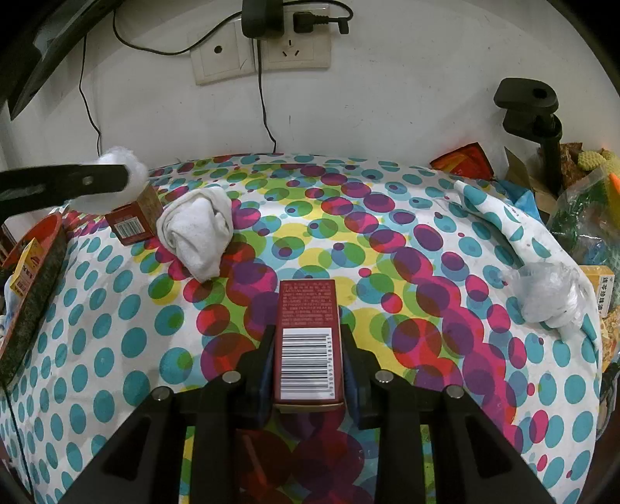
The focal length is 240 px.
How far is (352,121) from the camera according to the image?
24.0 cm

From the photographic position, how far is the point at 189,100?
23.5 centimetres

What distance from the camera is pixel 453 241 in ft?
0.564

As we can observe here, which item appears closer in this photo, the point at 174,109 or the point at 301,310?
the point at 301,310

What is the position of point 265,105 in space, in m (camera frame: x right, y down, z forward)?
(-0.049, -0.198, 0.239)

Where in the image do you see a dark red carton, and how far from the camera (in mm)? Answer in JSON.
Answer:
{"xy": [308, 341], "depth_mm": 97}

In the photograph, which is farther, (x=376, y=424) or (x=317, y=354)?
(x=317, y=354)

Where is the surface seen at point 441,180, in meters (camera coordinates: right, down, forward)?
(0.160, -0.103, 0.236)

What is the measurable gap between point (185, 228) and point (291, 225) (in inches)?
3.43

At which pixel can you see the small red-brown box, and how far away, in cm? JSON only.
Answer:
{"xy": [134, 221], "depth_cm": 17.7}

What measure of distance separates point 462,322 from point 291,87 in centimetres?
28.6

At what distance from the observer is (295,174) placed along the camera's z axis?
0.248 m

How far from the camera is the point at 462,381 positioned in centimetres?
10.2

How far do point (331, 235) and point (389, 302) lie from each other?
7.1 cm

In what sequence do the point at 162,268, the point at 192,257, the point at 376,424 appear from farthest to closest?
the point at 162,268, the point at 192,257, the point at 376,424

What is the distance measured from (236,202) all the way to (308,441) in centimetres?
20.7

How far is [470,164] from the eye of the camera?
22.7cm

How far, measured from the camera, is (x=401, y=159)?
264mm

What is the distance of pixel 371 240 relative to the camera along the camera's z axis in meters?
0.177
